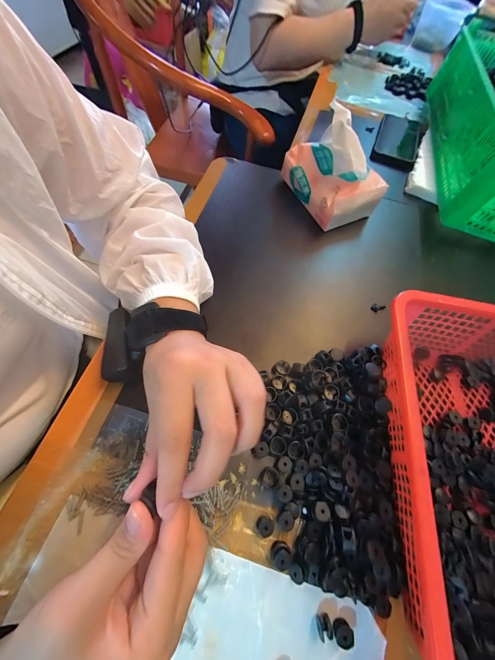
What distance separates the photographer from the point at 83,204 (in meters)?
0.229

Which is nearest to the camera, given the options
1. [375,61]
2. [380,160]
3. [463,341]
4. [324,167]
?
[463,341]

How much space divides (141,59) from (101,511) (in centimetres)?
86.2

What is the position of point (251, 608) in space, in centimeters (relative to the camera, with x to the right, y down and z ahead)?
(0.3, 21.6, 18.3)

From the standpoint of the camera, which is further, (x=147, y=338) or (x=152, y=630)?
(x=147, y=338)

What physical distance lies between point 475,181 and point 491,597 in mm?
461

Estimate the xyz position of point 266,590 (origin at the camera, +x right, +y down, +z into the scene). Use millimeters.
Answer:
(15, 207, 187)

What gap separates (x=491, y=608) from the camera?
7.04 inches

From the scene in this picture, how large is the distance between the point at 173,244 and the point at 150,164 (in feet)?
0.390

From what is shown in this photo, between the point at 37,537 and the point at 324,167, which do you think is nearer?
the point at 37,537

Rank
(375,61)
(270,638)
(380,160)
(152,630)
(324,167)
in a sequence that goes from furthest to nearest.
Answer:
1. (375,61)
2. (380,160)
3. (324,167)
4. (270,638)
5. (152,630)

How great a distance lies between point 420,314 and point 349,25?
26.02 inches

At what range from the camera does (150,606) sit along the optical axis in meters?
0.122

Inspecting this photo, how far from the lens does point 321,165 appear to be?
0.345m

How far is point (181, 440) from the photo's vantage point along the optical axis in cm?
13.4

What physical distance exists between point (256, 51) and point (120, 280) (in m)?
0.712

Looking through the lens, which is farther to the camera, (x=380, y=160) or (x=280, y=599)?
(x=380, y=160)

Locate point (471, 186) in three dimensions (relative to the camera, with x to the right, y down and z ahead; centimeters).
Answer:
(31.9, -20.4, 33.5)

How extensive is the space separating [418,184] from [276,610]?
0.591 meters

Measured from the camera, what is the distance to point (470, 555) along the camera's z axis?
19.3cm

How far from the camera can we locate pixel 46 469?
210 millimetres

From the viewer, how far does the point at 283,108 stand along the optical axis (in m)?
0.714

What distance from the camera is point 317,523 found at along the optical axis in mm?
202
